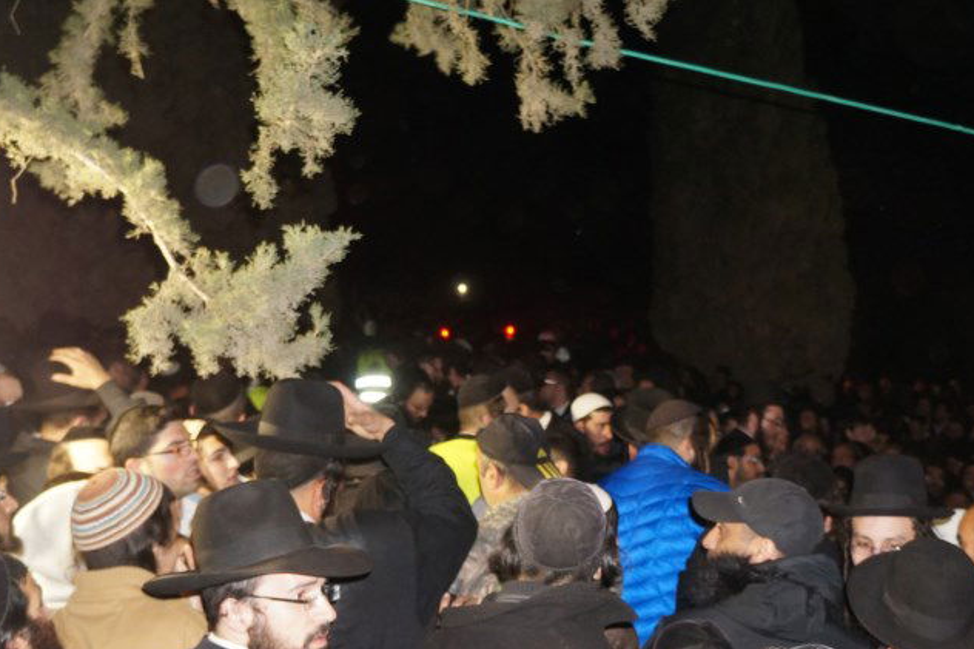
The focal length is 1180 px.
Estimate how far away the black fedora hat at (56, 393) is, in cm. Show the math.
Endpoints: (15, 405), (101, 405)
Real size ≈ 28.1 cm
Apparent size = 101 - 15 = 86 px
Depth = focal length * real size / apparent size = 1180 * 28.1 / 86 = 385.6 cm
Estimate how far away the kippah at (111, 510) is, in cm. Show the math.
Endpoints: (74, 546), (161, 482)
Real size ≈ 19.4 cm
Apparent size = sqrt((161 - 74)^2 + (546 - 482)^2) = 108 px
Depth = focal length * real size / apparent size = 1180 * 19.4 / 108 = 212.0 cm
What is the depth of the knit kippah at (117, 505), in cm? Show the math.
Endpoints: (74, 547), (161, 483)
Real size ≈ 19.5 cm
Apparent size = sqrt((161 - 74)^2 + (547 - 483)^2) = 108 px
Depth = focal length * real size / apparent size = 1180 * 19.5 / 108 = 213.1 cm
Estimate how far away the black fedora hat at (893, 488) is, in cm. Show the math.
Endpoints: (841, 510), (933, 510)
Real size ≈ 23.1 cm
Apparent size = 933 - 841 = 92 px
Depth = focal length * real size / apparent size = 1180 * 23.1 / 92 = 296.3 cm
